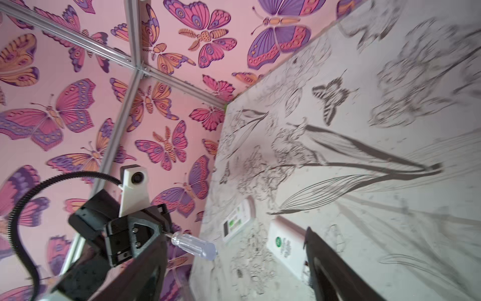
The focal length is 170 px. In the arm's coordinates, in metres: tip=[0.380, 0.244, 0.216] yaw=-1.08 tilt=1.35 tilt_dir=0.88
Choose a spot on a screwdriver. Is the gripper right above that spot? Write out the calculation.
Screwdriver: at (179, 238)
Where the gripper would land: (400, 261)
Offset right in the picture: about -0.139 m
Offset up in the picture: about 0.026 m
Picture right, in the arm's axes = (cos(yaw), sin(yaw)) = (cos(-1.08), sin(-1.08)) = (0.471, -0.882)
Picture up, in the arm's axes = (-sin(yaw), cos(yaw)) = (0.882, 0.471)
Move = offset right * picture right + offset up * picture up = -0.139 * (0.471, -0.882) + 0.026 * (0.882, 0.471) = (-0.043, 0.135) m
Target = tip + move = (0.380, 0.244) + (-0.043, 0.135) = (0.337, 0.379) m
Distance to move = sqrt((-0.043)^2 + 0.135^2) = 0.142 m
Lined up (within 0.02 m)? 0.142 >= 0.02, so no
